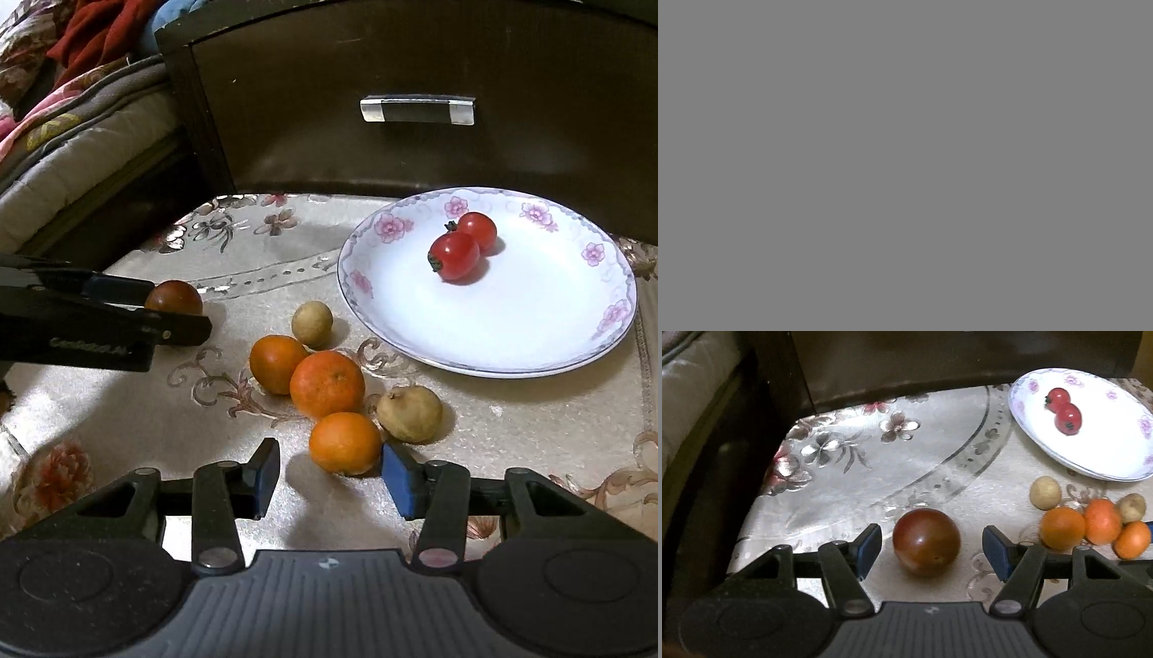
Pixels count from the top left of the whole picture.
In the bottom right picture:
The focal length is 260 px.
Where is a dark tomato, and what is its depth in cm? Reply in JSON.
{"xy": [926, 543], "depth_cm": 14.0}
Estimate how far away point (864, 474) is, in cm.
22.4
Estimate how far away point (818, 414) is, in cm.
28.7
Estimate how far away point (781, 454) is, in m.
0.243
